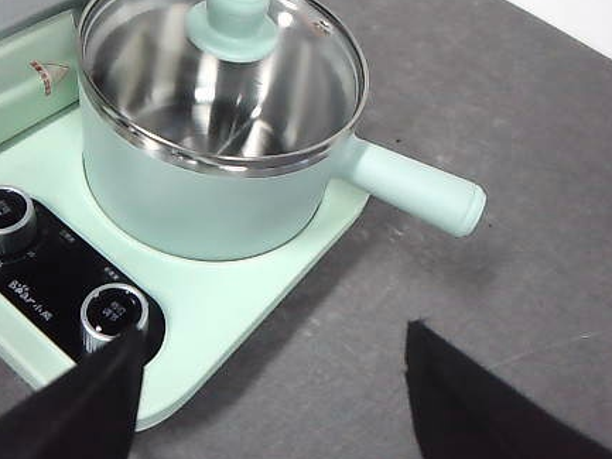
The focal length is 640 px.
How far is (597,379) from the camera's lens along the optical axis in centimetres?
45.1

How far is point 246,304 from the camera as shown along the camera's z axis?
35.6 cm

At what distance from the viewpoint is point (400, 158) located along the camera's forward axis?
35.8 centimetres

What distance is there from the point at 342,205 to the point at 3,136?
21.1cm

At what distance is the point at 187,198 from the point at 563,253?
32.4cm

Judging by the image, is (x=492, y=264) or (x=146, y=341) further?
(x=492, y=264)

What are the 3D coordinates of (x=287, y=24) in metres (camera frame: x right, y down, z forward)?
(-0.011, -0.122, 0.371)

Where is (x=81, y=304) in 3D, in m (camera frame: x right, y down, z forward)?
(-0.116, 0.039, 0.327)

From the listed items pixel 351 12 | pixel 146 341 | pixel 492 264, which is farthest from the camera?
pixel 351 12

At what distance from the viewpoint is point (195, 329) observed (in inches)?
13.32

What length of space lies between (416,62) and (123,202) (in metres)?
0.366

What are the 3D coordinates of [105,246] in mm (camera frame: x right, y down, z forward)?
(-113, 10, 354)

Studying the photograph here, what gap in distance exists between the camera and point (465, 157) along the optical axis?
54.8cm

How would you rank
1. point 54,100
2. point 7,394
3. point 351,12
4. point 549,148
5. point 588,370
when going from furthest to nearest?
point 351,12 > point 549,148 > point 588,370 > point 54,100 > point 7,394

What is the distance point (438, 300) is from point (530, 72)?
0.306m

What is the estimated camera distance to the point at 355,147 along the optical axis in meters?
0.354

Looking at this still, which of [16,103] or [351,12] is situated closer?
[16,103]

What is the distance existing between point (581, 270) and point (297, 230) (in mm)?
249

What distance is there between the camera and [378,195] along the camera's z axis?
36.0 centimetres

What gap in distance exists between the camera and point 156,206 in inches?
13.05

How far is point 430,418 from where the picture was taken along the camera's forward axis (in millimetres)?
108

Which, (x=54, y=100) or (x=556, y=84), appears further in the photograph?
(x=556, y=84)

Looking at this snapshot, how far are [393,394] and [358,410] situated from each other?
1.04 inches
